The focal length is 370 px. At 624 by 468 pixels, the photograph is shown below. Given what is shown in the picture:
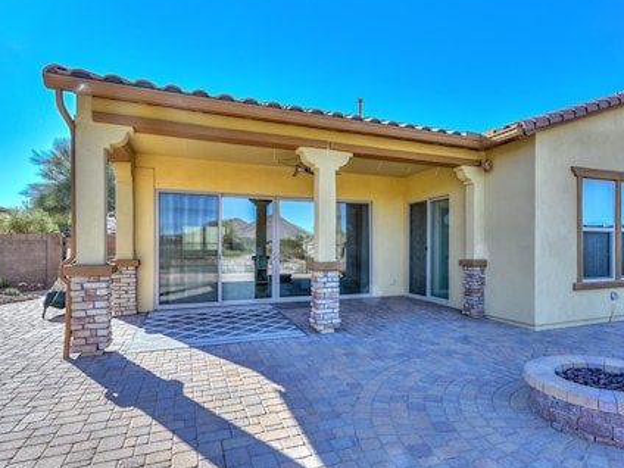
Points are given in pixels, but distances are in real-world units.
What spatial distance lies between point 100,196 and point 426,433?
499 centimetres

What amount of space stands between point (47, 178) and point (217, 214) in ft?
52.3

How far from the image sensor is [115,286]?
8.13m

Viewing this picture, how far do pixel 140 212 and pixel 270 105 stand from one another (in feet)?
13.8

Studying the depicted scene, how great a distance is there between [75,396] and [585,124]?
343 inches

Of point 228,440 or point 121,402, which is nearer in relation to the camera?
point 228,440

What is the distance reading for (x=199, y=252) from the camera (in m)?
8.70

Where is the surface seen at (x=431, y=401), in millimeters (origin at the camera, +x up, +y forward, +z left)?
(-1635, 3468, -1184)

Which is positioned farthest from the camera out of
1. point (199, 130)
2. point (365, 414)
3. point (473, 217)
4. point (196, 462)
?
point (473, 217)

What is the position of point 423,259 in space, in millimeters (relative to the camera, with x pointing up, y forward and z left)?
(-668, 9235, -2886)

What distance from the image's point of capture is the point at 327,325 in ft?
20.6

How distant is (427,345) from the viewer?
5.34 meters

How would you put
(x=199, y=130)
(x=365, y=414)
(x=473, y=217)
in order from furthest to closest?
(x=473, y=217) > (x=199, y=130) > (x=365, y=414)

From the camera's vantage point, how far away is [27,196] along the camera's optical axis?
67.0 ft

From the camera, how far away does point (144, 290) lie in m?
8.45

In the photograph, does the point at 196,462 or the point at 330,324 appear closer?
the point at 196,462

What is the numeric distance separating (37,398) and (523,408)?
4.69m

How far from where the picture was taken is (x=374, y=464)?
252cm

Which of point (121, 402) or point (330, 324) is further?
point (330, 324)

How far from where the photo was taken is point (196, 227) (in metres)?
8.74

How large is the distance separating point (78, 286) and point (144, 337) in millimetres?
1298

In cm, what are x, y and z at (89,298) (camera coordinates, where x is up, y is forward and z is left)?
(-88, 552, 294)

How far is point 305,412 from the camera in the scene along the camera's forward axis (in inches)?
133
